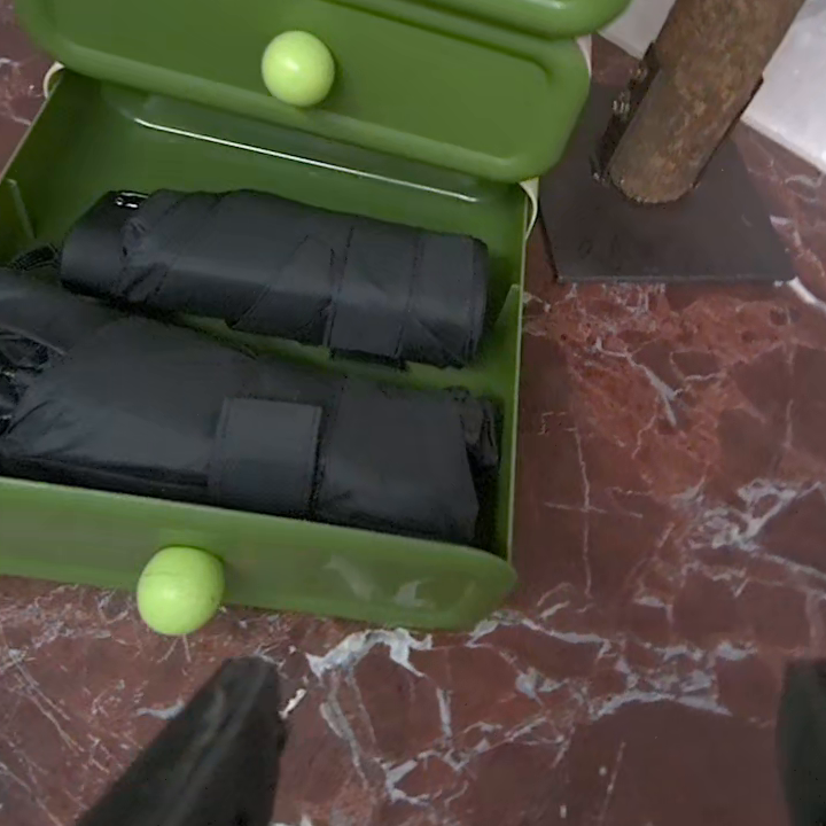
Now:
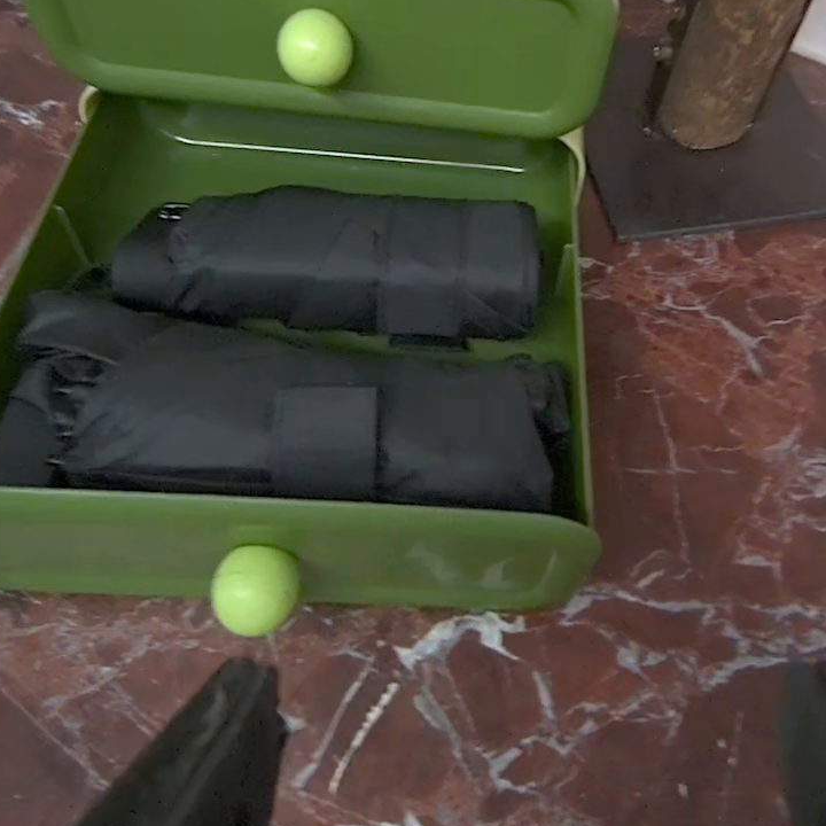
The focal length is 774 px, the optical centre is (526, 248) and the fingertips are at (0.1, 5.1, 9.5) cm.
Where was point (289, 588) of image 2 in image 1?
[214, 592]
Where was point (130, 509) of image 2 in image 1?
[66, 504]
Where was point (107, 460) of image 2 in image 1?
[44, 448]
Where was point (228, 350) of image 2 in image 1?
[179, 352]
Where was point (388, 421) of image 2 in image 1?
[328, 440]
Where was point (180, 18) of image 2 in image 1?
[166, 18]
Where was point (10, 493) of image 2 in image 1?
out of view
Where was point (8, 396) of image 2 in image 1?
out of view
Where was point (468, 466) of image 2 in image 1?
[400, 491]
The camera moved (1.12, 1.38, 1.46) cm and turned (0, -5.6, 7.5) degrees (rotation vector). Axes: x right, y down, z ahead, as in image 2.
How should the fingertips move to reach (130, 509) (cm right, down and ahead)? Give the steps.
Same point in image 1: (66, 504)
Lens distortion: small
Corrected for the turn = (66, 504) rotated by (0, 5.6, -7.5) degrees = (198, 542)
Shift in x = 198 - 130 = 68 px
Pixels from centre = 198 - 526 = -328 px
Depth = (focal length · move right - pixels from centre · move ahead) / shift = (774 · 1.12 - (-328) · 1.46) / 68 = (866.88 - (-478.88)) / 68 = 1345.76 / 68 = 19.8 cm
Right of the camera ≈ -10.1 cm
Down from the camera ≈ 6.3 cm
From the fingertips = (right, down, depth) - fingertips = (-10.1, 6.3, 19.8) - (0.1, 5.1, 9.5) = (-10.2, 1.2, 10.3) cm
Between the fingers? no
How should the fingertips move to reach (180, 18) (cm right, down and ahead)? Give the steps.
Same point in image 1: (166, 18)
Lens distortion: small
Corrected for the turn = (166, 18) rotated by (0, 5.6, -7.5) degrees = (229, 70)
Shift in y = 70 - 18 = 52 px
Pixels from centre = 70 - 248 = -178 px
Depth = (focal length · move down - pixels from centre · move ahead) / shift = (774 · 1.38 - (-178) · 1.46) / 52 = (1068.12 - (-259.88)) / 52 = 1328 / 52 = 25.5 cm
Right of the camera ≈ -11.5 cm
Down from the camera ≈ -7.1 cm
From the fingertips = (right, down, depth) - fingertips = (-11.5, -7.1, 25.5) - (0.1, 5.1, 9.5) = (-11.6, -12.2, 16.0) cm
Between the fingers? no
